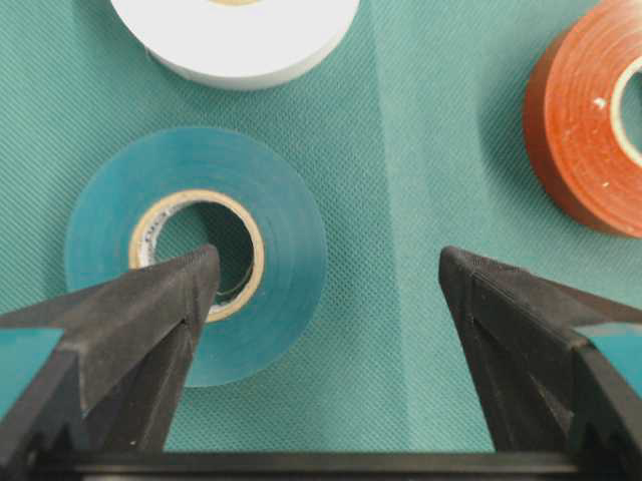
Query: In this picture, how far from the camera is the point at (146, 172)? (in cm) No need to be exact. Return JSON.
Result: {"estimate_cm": 18}
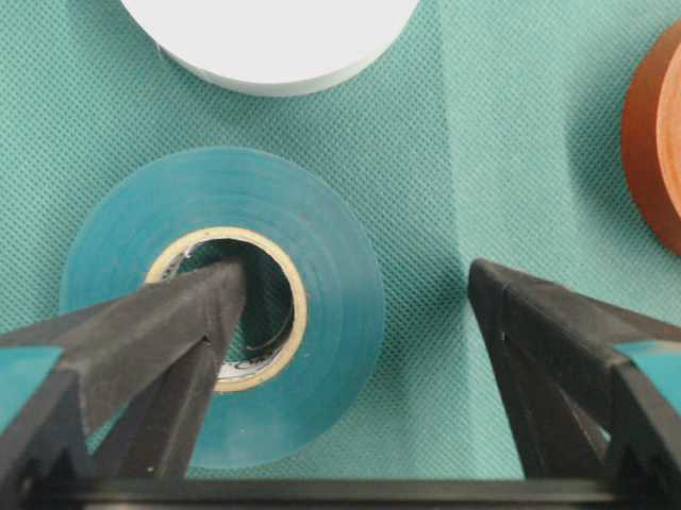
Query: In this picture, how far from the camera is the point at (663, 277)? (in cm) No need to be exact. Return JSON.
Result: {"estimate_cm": 17}
